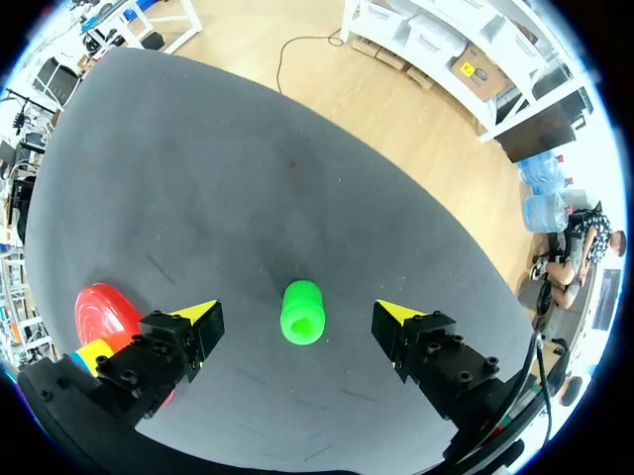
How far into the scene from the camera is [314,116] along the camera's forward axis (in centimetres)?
15.5

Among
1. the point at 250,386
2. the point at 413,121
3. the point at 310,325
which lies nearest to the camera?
the point at 310,325

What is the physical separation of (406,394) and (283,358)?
0.138 m

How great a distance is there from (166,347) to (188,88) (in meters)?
0.229

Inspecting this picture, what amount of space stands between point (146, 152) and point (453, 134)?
134.4 centimetres

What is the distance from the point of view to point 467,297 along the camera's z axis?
0.151 metres

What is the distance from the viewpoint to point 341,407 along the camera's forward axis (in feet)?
0.487

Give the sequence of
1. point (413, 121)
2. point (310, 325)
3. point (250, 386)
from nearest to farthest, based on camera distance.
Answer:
point (310, 325) < point (250, 386) < point (413, 121)

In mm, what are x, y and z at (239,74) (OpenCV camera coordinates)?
(-377, -900, 909)

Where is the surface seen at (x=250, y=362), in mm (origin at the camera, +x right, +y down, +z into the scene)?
(-47, 114, 151)

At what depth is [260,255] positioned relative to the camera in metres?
0.153

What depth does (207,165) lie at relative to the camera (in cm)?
15.5

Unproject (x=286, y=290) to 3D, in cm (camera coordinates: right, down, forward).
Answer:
(-1.3, 4.3, 14.7)

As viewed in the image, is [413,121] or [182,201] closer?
[182,201]

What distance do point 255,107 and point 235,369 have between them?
0.764 feet

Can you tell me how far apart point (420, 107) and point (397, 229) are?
3.826 ft

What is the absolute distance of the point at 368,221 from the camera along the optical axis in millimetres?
153

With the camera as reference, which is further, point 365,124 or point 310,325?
point 365,124

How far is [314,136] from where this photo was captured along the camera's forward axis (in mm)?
155

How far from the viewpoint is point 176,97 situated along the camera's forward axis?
156 mm

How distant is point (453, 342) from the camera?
0.057 metres

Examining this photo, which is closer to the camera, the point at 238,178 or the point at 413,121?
the point at 238,178

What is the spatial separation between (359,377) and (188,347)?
0.153m
